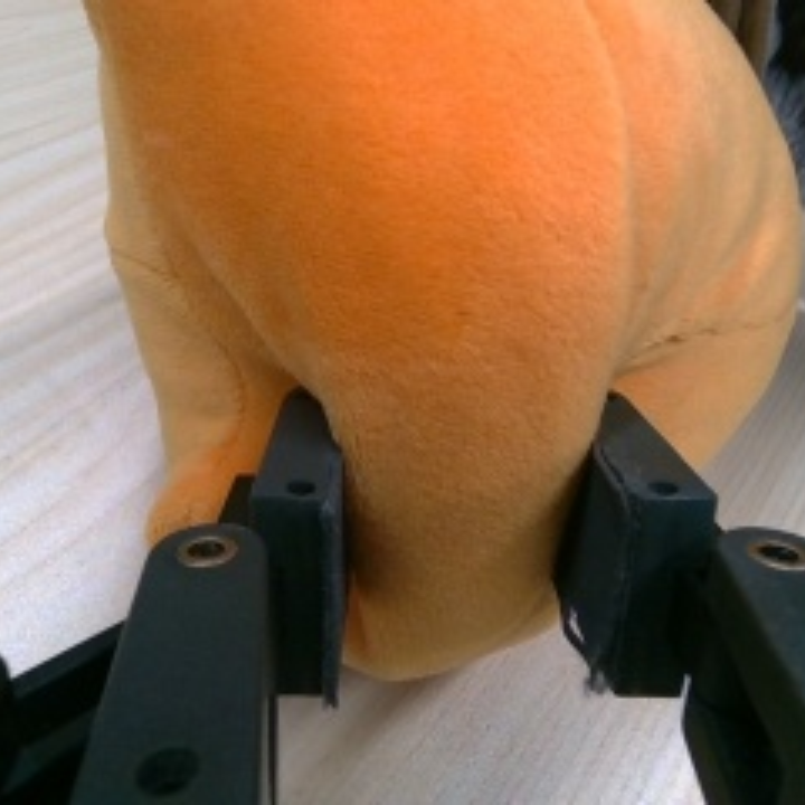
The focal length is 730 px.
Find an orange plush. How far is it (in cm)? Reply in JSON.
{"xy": [447, 253], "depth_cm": 7.3}
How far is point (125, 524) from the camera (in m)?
0.147
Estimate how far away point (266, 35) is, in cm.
7.0
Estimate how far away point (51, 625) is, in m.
0.131
